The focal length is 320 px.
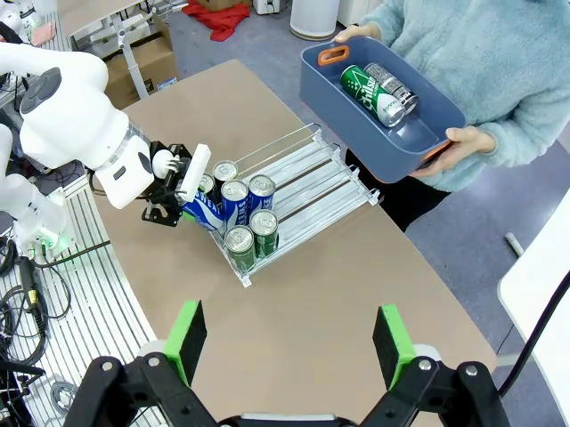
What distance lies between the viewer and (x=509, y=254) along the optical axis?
169.4cm

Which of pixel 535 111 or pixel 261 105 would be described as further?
pixel 261 105

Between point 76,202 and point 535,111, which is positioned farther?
point 76,202

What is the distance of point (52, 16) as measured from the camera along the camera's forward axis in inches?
58.41

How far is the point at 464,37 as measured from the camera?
1.463 ft

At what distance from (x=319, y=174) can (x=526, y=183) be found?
6.973 ft

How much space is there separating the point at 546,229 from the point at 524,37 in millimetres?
681

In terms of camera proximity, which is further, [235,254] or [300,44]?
[300,44]

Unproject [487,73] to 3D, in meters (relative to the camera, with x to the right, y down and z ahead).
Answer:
(0.367, -0.267, 0.449)

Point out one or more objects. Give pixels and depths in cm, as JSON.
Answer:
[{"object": "bin", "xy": [419, 134], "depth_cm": 55.9}, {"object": "green can", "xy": [363, 88], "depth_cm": 55.3}]

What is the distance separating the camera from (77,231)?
84.1 centimetres

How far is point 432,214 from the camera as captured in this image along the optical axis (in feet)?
5.887

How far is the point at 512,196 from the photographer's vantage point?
74.07 inches

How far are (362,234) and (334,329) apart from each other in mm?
228

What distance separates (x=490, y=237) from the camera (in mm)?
1740

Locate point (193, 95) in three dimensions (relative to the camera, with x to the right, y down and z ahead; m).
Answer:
(-0.275, -0.385, 0.901)

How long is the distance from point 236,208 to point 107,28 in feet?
7.392

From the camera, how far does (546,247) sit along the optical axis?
2.429ft
